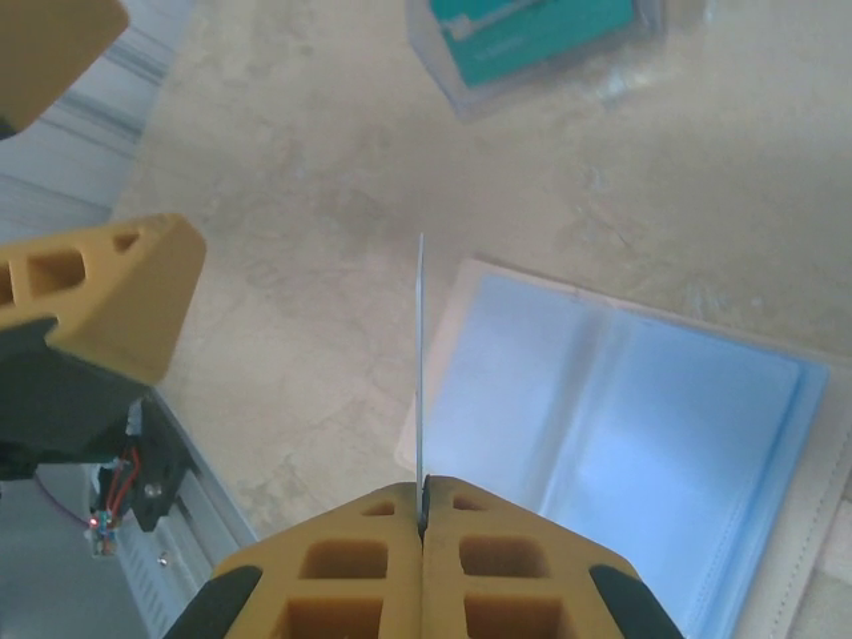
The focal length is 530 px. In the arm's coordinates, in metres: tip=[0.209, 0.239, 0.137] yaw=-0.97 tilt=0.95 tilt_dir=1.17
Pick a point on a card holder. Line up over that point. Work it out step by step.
Card holder: pixel (639, 414)
Spot straight below the gripper: (637, 488)
Error right in the picture: about 0.003 m
Error up in the picture: about 0.026 m
Picture right, in the arm's axes = (cos(yaw), sin(yaw)) = (cos(-0.97), sin(-0.97)) = (0.565, -0.825)
Picture up, in the arm's axes = (-sin(yaw), cos(yaw)) = (0.825, 0.565)
Move = error right * picture right + error up * picture up = 0.003 * (0.565, -0.825) + 0.026 * (0.825, 0.565) = (0.023, 0.012) m
Target = tip + move = (0.209, 0.239) + (0.023, 0.012) = (0.232, 0.251) m
Length of the move = sqrt(0.023^2 + 0.012^2) = 0.026 m
Already lined up (within 0.02 m)? 0.026 >= 0.02, so no
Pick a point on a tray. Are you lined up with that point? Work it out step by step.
Tray: pixel (533, 53)
Spot straight below the gripper: (637, 488)
Error right in the picture: about -0.024 m
Error up in the picture: about 0.196 m
Picture right, in the arm's axes = (cos(yaw), sin(yaw)) = (cos(-0.97), sin(-0.97)) = (0.565, -0.825)
Picture up, in the arm's axes = (-sin(yaw), cos(yaw)) = (0.825, 0.565)
Move = error right * picture right + error up * picture up = -0.024 * (0.565, -0.825) + 0.196 * (0.825, 0.565) = (0.148, 0.131) m
Target = tip + move = (0.209, 0.239) + (0.148, 0.131) = (0.357, 0.370) m
Length of the move = sqrt(0.148^2 + 0.131^2) = 0.198 m
Lined up (within 0.02 m)? 0.198 >= 0.02, so no
